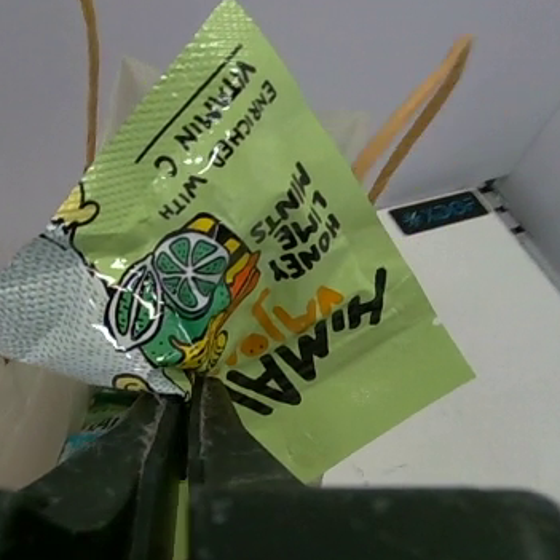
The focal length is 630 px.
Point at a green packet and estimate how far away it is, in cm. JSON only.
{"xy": [217, 246], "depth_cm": 12.7}
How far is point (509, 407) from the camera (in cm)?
51.4
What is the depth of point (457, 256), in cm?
59.9
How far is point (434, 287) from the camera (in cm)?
57.3
